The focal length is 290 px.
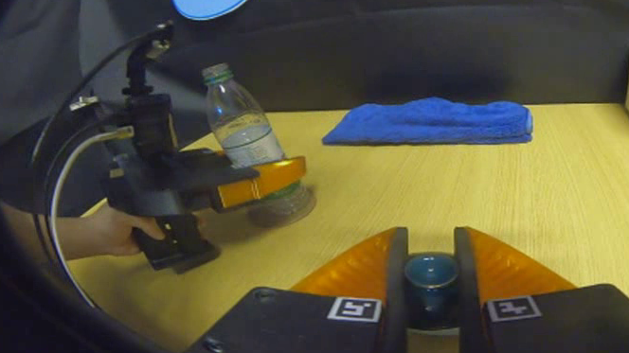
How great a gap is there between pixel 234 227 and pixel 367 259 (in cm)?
29.3

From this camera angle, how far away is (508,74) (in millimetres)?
362

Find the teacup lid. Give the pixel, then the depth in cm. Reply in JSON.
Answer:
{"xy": [430, 276], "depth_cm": 10.1}

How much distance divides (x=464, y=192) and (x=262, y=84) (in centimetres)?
53.3

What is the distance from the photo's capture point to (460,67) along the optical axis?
1.300 ft

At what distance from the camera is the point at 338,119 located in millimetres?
570

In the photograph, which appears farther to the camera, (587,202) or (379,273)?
(587,202)

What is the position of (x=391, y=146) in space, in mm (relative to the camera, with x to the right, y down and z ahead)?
(121, -54, 436)

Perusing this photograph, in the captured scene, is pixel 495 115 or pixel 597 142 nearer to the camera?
pixel 597 142

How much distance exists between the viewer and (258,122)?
28.1 centimetres

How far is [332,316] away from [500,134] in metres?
0.384

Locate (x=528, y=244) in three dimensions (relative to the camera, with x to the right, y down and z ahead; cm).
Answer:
(18.2, 8.0, 19.9)

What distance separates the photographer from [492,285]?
0.257ft

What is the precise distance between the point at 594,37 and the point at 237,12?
69.6 centimetres

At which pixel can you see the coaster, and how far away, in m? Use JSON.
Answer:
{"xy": [285, 212], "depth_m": 0.359}

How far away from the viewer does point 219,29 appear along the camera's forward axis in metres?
0.567

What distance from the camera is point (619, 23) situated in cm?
17.2

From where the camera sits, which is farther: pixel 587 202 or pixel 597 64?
pixel 597 64

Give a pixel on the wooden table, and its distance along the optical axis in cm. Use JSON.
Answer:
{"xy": [579, 201], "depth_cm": 20.4}

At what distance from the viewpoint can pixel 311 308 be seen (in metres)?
0.078

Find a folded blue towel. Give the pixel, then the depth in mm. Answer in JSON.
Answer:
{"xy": [432, 120], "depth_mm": 421}
